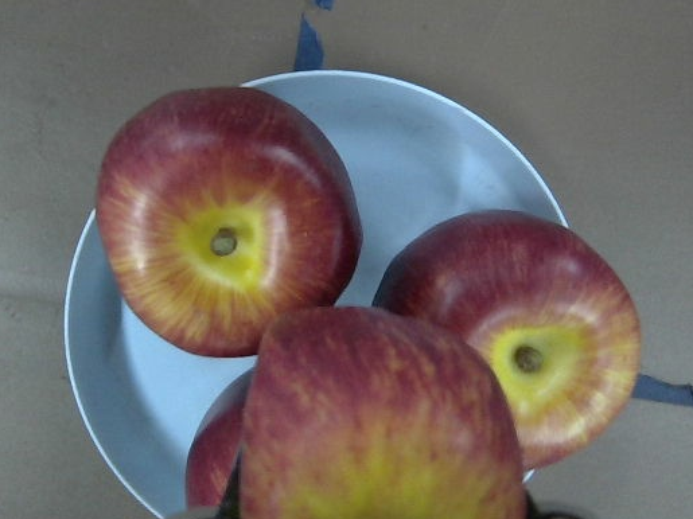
Is the pointing axis of your fingers within 2 in of the plate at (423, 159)? No.
Advance the TCP 4 in along its approach direction: would it remain short of the plate? No.
Whether the apple at (229, 217) is to the gripper's right. No.
So how far away from us is the apple at (229, 217) in this picture in inches? Roughly is fine. 6 in.
